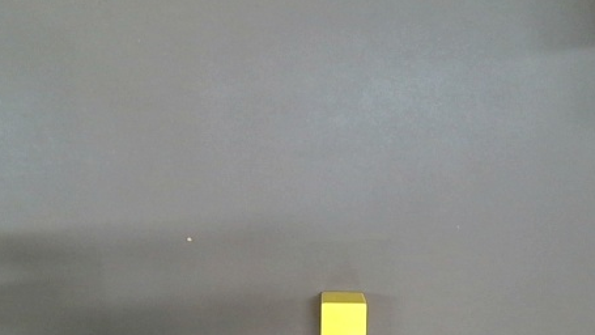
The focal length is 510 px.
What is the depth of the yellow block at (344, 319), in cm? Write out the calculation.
Actual size ≈ 5.0 cm
Edges: (321, 319), (366, 319)
Size in pixels = 366 - 321 = 45 px
Distance from the camera = focal length * actual size / size in pixels = 510 * 5.0 / 45 = 56.7 cm
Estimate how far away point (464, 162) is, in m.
0.578
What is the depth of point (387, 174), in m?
0.582
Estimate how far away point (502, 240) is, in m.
0.588
